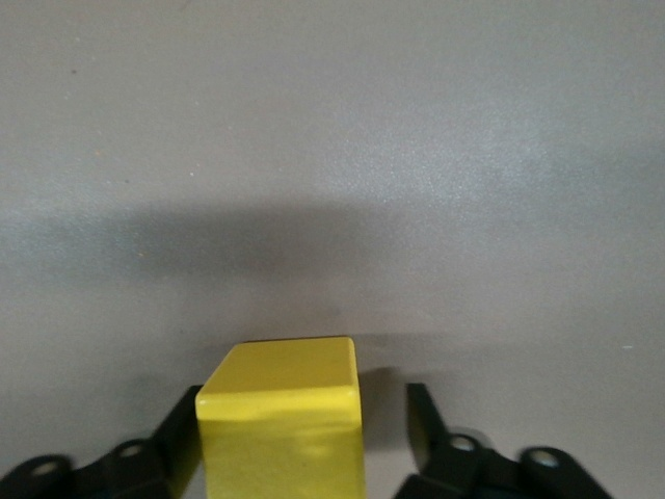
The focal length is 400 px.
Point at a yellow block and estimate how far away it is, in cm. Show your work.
Position in the image: (277, 410)
Edge pixels: (199, 425), (361, 417)
Apparent size = √((361 − 199)² + (425 − 417)²) = 162 px
Physical size ≈ 4.8 cm
Distance = focal length × physical size / apparent size = 400 × 4.8 / 162 = 11.9 cm
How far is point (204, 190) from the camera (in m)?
0.161
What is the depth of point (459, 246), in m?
0.162
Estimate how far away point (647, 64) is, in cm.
15.5
